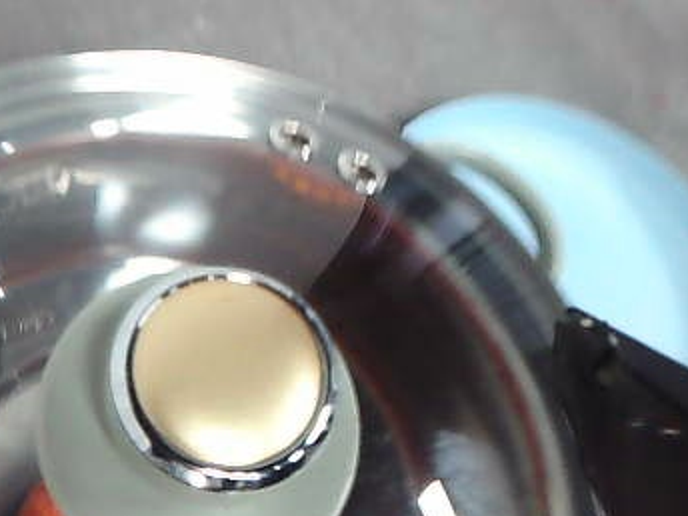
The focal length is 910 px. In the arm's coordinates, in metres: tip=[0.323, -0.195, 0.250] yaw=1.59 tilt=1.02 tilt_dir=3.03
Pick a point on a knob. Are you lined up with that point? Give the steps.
Knob: pixel (225, 377)
Spot straight below the gripper: (222, 458)
Offset right in the image ≈ -0.001 m
Offset up in the image ≈ 0.016 m
Image right, in the arm's axes = (cos(yaw), sin(yaw)) = (cos(1.59), sin(1.59)) = (-0.019, 1.000)
Image up, in the arm's axes = (-sin(yaw), cos(yaw)) = (-1.000, -0.019)
Move = offset right × image right + offset up × image up = -0.001 × (-0.019, 1.000) + 0.016 × (-1.000, -0.019) = (-0.016, -0.001) m
Goal = tip + move = (0.323, -0.195) + (-0.016, -0.001) = (0.307, -0.196) m
Length of the move = √((-0.016)² + (-0.001)²) = 0.016 m
Lined up (within 0.02 m)? 0.016 < 0.02, so yes
